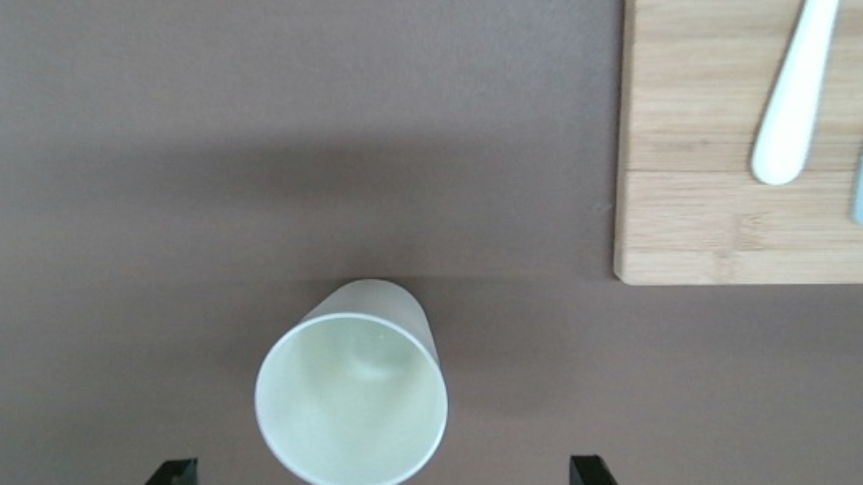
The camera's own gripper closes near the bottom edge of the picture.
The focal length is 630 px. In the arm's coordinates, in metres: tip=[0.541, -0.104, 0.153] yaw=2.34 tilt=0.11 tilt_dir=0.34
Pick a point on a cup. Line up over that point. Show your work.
Cup: at (352, 403)
Going straight down, the gripper lands at: (410, 316)
Gap right in the image: about -0.028 m
Gap up in the image: about -0.048 m
Image right, in the arm's axes = (cos(yaw), sin(yaw)) = (cos(2.34), sin(2.34)) = (-0.696, 0.718)
Image up, in the arm's axes = (-sin(yaw), cos(yaw)) = (-0.718, -0.696)
Move = gap right * image right + gap up * image up = -0.028 * (-0.696, 0.718) + (-0.048) * (-0.718, -0.696) = (0.054, 0.013) m
Goal = tip + move = (0.541, -0.104) + (0.054, 0.013) = (0.595, -0.091) m
Distance to move = sqrt(0.054^2 + 0.013^2) = 0.056 m
Lined up before moving (within 0.02 m)? 0.056 >= 0.02, so no
